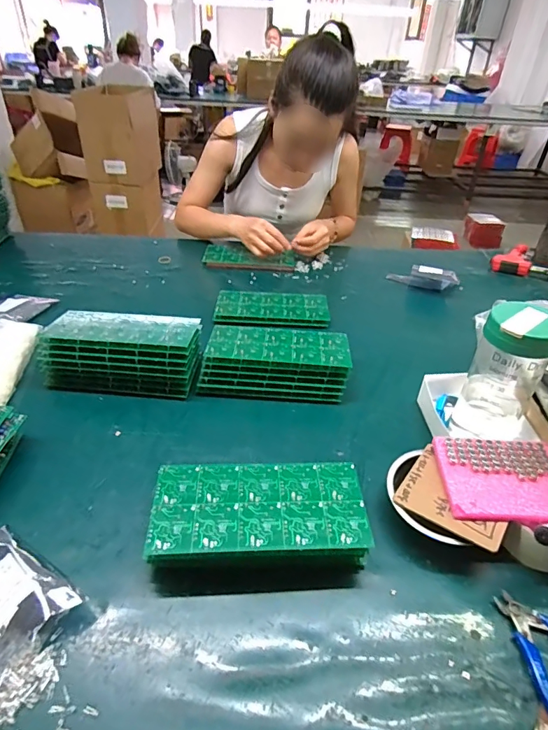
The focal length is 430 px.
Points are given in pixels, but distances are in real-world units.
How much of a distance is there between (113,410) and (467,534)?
19.81 inches

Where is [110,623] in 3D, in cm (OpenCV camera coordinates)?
(-15.7, 24.9, 41.5)

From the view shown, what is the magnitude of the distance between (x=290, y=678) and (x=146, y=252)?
105.8cm

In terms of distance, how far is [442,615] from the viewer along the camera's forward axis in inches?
16.88

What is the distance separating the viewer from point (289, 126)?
0.93 metres

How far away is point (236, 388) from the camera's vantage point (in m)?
0.68

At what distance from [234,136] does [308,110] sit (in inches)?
11.04

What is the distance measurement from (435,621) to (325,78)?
0.92m

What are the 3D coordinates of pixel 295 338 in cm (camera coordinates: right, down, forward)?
(3.6, -4.4, 72.4)

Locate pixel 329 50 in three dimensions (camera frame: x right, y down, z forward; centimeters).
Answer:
(10.9, -61.8, 84.6)

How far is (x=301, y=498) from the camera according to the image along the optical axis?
47.2cm

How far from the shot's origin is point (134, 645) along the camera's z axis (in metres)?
0.40

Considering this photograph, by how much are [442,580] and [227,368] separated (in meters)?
0.40

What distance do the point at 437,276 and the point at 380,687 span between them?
0.87 metres

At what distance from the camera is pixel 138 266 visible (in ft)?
3.56

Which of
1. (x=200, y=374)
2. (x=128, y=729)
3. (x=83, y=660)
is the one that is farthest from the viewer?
(x=200, y=374)

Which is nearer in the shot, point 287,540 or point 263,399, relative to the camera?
point 287,540

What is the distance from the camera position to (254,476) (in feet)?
1.62

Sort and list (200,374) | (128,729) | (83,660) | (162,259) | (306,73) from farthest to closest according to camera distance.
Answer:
(162,259) > (306,73) > (200,374) > (83,660) > (128,729)

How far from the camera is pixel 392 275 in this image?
109.3 cm

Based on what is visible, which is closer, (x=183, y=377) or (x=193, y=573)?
(x=193, y=573)

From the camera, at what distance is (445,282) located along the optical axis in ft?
3.38

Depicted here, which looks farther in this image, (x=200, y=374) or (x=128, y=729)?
(x=200, y=374)
